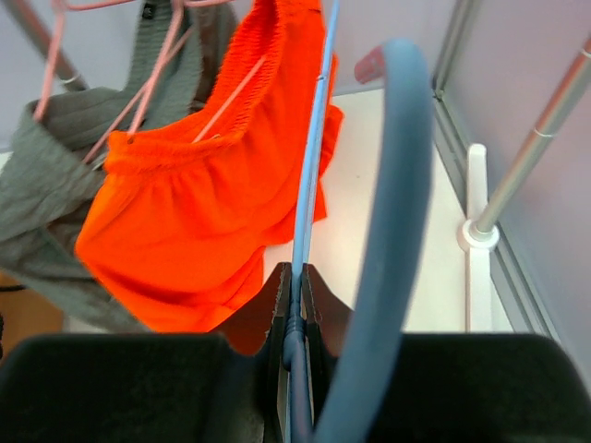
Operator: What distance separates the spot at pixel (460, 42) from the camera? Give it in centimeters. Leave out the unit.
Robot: 68.6
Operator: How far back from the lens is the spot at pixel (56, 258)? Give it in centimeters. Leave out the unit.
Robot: 35.6
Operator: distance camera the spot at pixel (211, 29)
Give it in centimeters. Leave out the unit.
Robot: 44.3
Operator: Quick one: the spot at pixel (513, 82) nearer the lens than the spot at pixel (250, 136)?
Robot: no
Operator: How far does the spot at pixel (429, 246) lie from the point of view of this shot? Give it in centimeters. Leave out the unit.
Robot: 59.4
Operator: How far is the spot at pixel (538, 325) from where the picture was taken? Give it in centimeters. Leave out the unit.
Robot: 53.1
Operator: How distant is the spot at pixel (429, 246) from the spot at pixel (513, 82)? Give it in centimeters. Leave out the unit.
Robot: 28.5
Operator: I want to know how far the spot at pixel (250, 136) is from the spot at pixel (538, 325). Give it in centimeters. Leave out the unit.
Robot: 49.5
